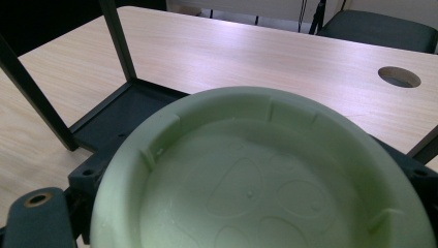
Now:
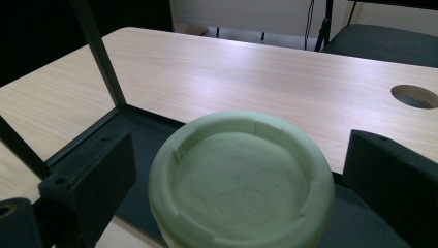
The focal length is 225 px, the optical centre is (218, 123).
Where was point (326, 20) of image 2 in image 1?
[321, 4]
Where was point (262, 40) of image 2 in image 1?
[256, 24]
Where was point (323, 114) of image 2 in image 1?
[318, 91]
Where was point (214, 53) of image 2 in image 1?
[215, 33]
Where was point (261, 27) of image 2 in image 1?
[256, 10]
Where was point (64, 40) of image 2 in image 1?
[57, 18]
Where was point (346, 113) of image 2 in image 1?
[338, 90]
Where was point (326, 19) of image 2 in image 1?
[321, 3]
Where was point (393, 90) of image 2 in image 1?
[379, 71]
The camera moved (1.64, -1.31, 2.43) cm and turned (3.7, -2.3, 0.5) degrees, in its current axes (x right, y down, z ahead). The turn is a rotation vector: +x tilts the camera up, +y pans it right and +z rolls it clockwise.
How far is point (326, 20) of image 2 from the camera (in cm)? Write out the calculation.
Same point in image 1: (321, 4)
Lens distortion: small
Without the rotation = (321, 4) rotated by (-3.7, 2.3, -0.5) degrees = (328, 19)
Disparity in x = 328 - 326 = 2 px, too small to triangulate
Depth ~ 84.0 cm
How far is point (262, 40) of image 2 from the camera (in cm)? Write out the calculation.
Same point in image 1: (256, 24)
Lens distortion: small
Without the rotation = (256, 24) rotated by (-3.7, 2.3, -0.5) degrees = (263, 40)
Disparity in x = 263 - 262 = 1 px, too small to triangulate
Depth ~ 164.8 cm
